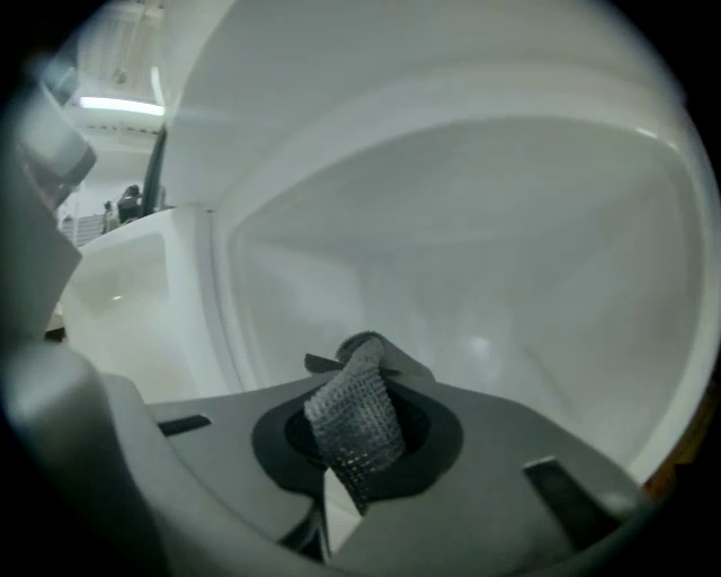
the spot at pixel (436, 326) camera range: 198 mm
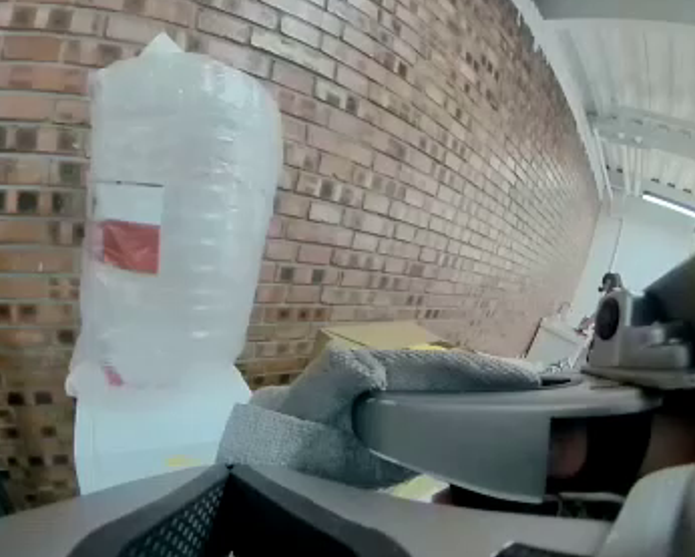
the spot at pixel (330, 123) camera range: 760 mm
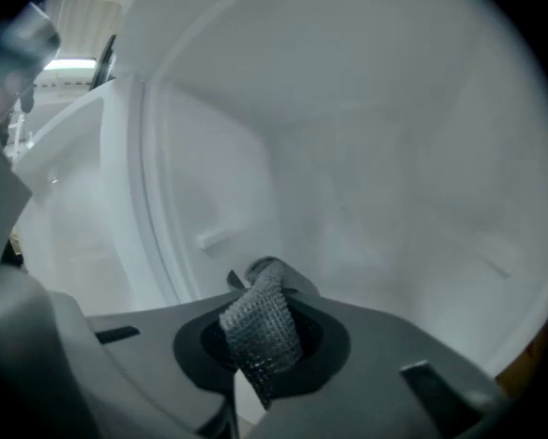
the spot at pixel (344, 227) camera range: 187 mm
